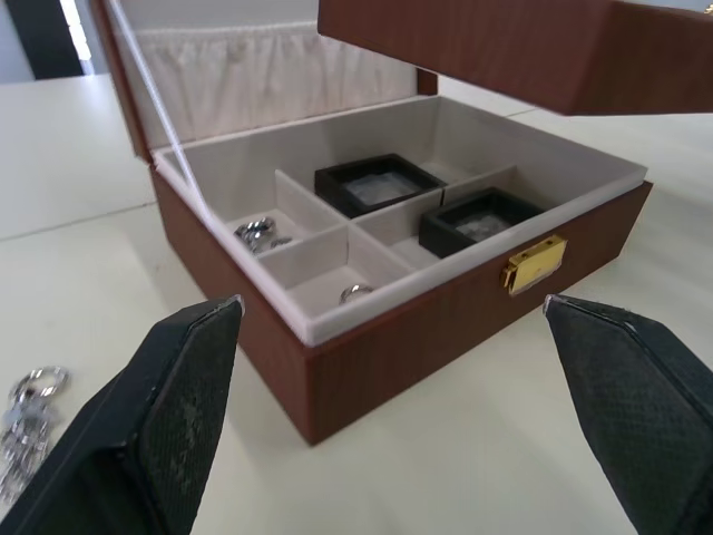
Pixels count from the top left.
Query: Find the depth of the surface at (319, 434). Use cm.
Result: 15.9 cm
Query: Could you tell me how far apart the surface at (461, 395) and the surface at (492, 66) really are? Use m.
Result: 0.128 m
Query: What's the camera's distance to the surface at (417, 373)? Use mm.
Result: 183 mm
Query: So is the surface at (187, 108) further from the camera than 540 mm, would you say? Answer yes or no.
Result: No
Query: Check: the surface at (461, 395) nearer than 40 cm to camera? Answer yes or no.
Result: Yes
